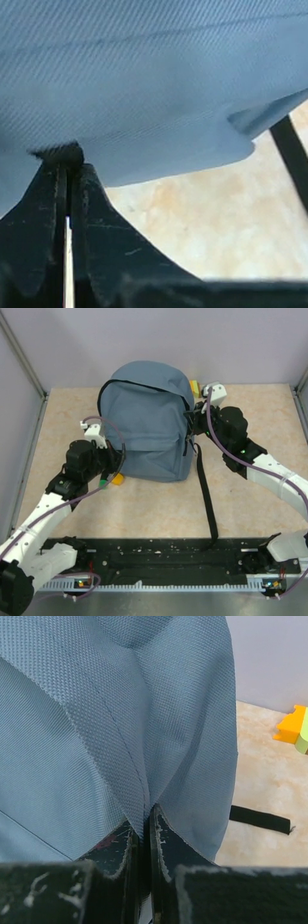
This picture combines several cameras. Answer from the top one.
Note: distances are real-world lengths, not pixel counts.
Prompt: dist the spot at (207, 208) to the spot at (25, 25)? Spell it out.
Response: thirty centimetres

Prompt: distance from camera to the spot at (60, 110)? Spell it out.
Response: twelve centimetres

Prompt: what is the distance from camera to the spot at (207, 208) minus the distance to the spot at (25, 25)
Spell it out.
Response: twenty-nine centimetres

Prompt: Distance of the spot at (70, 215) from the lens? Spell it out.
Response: eleven centimetres

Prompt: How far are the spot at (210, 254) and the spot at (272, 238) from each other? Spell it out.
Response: six centimetres

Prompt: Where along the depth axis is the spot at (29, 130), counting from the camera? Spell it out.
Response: twelve centimetres

